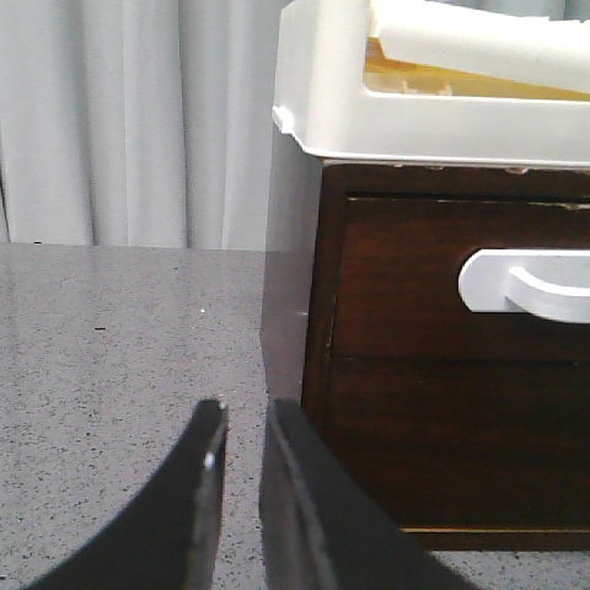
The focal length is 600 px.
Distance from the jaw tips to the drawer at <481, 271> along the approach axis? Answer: 15.6 cm.
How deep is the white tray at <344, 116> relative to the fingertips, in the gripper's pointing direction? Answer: 16.8 cm.
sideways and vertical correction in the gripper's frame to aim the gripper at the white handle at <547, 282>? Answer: Right by 13.6 cm, down by 2.8 cm.
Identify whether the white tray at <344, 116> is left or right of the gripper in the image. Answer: Right.
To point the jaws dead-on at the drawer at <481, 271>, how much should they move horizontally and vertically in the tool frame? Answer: Right by 10.8 cm, down by 2.4 cm.
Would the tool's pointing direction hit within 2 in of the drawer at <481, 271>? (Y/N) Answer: N.
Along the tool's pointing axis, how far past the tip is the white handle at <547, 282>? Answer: 15.3 cm.
